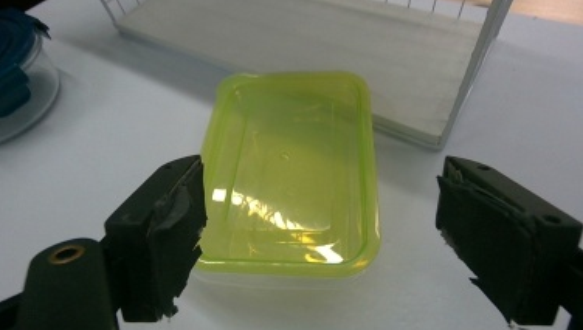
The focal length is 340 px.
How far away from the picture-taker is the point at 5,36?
11.90 inches

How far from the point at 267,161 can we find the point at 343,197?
0.209 ft

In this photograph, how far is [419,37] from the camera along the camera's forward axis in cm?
31.2

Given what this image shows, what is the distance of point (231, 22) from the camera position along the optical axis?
366 mm

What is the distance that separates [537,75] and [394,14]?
0.463ft

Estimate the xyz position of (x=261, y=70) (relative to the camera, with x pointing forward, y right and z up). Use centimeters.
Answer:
(31.5, -2.8, 8.9)

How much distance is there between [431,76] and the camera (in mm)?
282

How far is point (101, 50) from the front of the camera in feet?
1.286

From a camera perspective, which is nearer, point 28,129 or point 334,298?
point 334,298

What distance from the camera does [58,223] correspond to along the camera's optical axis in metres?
0.264

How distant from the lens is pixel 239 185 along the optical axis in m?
0.250

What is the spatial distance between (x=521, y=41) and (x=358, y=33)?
6.02 inches

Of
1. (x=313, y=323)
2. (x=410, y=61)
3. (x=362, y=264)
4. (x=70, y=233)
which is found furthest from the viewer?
(x=410, y=61)

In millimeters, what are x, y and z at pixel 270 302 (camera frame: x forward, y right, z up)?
(213, -13, -86)

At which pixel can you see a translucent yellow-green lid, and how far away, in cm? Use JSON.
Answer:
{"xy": [290, 174], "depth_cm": 25.2}

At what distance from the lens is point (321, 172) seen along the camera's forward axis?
0.250 metres

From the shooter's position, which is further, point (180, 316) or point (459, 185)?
point (180, 316)

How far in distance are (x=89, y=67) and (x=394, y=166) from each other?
34.8cm
